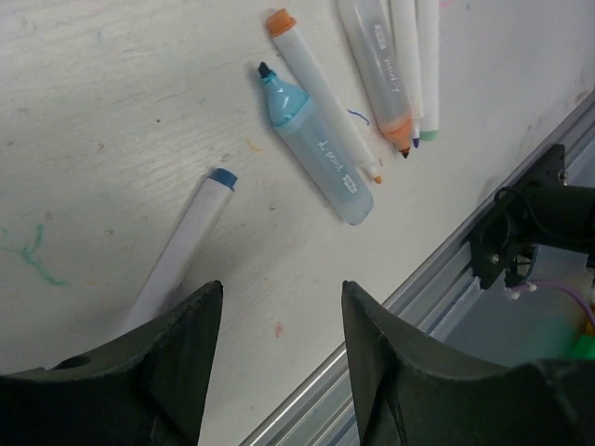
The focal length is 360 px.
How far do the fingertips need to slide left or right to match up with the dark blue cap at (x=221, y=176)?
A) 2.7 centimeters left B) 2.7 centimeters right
A) 2.7 centimeters left
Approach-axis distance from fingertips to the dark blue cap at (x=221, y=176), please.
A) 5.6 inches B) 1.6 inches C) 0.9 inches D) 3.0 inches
B) 1.6 inches
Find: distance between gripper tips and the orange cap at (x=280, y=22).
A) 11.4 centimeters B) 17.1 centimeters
A) 11.4 centimeters
